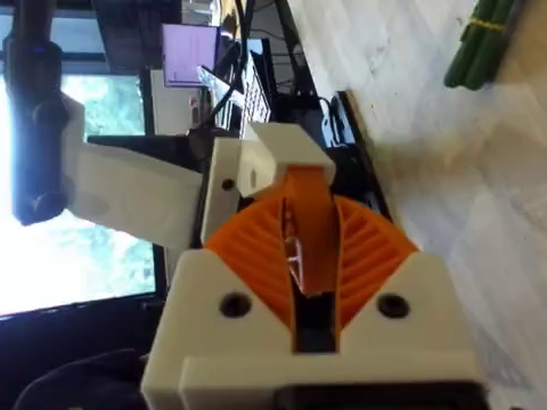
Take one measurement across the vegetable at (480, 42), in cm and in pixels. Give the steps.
True span ≈ 3.0 cm
Endpoints: (462, 35), (505, 52)
Span in the image = √((505 - 462)² + (52 - 35)²) = 46 px
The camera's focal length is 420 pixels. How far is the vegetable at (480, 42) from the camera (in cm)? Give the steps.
Distance from the camera = focal length × true span / span in the image = 420 × 3.0 / 46 = 27.4 cm
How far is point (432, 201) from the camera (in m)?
0.348
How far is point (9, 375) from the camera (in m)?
1.072
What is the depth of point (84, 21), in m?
2.991
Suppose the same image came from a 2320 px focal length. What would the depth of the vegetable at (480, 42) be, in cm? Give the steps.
Distance from the camera = focal length × true span / span in the image = 2320 × 3.0 / 46 = 151.3 cm
